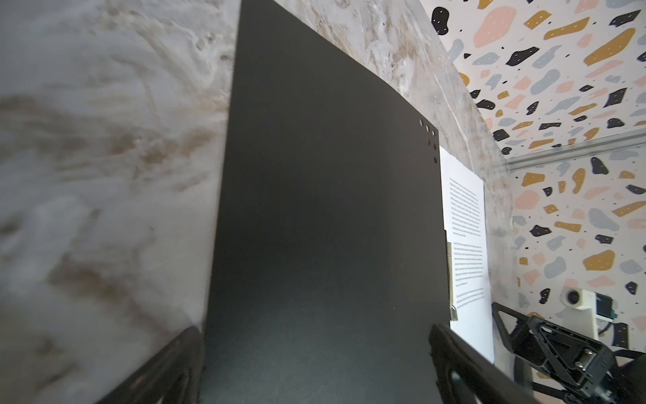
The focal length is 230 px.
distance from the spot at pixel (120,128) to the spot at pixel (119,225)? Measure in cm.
3.5 cm.
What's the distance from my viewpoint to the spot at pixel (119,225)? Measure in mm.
84 mm.
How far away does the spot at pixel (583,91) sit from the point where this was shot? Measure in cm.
46.3 cm.
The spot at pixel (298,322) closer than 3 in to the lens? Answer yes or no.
No.
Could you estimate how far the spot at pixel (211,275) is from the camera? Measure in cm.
10.2 cm.
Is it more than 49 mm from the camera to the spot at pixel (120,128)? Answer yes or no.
Yes.
